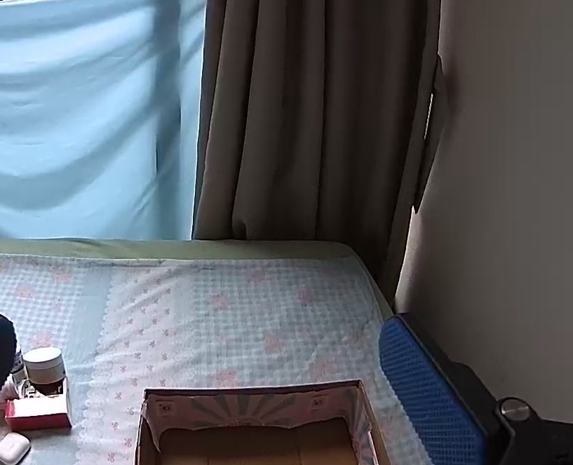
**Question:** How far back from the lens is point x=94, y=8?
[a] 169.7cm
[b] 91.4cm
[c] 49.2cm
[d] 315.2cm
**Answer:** [b]

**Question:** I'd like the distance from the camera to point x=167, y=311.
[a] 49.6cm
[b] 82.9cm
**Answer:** [b]

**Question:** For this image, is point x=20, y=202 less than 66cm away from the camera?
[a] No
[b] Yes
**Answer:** [a]

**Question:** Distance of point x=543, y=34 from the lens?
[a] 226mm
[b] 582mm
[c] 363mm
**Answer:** [b]

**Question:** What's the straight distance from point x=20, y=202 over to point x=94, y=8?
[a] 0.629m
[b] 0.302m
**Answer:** [a]

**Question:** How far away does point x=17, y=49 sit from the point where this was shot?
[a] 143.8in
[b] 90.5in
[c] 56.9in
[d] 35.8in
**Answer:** [d]

